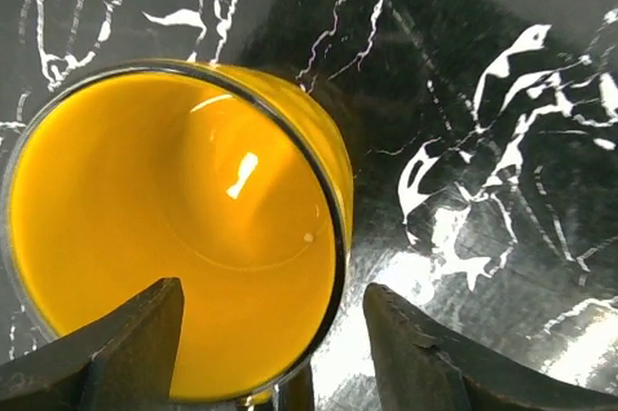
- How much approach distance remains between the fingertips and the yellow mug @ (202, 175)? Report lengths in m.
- The yellow mug @ (202, 175) is 0.061 m ahead.
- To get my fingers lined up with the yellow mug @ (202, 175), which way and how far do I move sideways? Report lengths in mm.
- 28 mm to the left, roughly.
